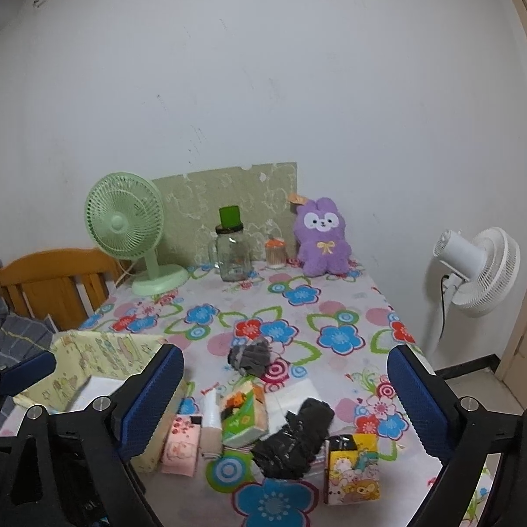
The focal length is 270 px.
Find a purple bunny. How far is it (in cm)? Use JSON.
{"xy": [322, 241], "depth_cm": 67.0}
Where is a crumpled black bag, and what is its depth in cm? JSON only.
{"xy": [296, 436], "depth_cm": 22.0}
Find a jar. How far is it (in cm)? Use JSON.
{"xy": [233, 258], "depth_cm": 66.7}
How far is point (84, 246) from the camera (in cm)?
76.6
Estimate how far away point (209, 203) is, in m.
0.75
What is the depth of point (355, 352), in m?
0.41
